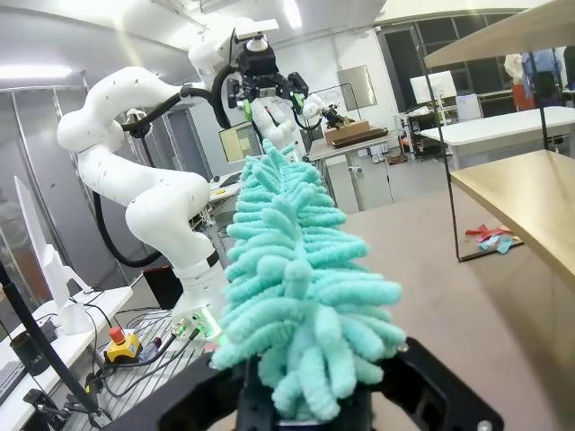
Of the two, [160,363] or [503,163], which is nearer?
[503,163]

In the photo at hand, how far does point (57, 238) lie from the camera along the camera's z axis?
3.035 m

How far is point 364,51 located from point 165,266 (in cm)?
579.3

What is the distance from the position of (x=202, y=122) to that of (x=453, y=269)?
5987 millimetres

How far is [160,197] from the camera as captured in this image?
2.189 feet

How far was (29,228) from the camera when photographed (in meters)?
0.643

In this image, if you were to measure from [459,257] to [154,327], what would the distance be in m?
0.865

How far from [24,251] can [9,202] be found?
509 millimetres

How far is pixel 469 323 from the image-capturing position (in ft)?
1.227

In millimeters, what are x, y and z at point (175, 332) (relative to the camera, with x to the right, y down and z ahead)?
(-276, 268, 734)

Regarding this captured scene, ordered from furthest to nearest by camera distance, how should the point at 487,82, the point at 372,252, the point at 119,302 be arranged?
the point at 487,82 → the point at 119,302 → the point at 372,252

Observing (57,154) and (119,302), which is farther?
(57,154)

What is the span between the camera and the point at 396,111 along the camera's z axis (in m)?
6.278

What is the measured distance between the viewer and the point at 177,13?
284.7 cm

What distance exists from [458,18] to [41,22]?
716.7cm

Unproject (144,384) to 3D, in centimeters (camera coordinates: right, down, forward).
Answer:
(-34.4, 38.6, 65.7)

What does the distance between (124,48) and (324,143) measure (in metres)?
2.898

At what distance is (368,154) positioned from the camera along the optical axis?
17.753 ft

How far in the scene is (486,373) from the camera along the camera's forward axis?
11.42 inches

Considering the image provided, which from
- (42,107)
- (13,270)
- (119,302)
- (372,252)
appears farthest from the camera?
(42,107)

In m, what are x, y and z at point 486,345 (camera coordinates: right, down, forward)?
(0.246, 0.150, 0.328)

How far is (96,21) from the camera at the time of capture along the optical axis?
229.6 centimetres
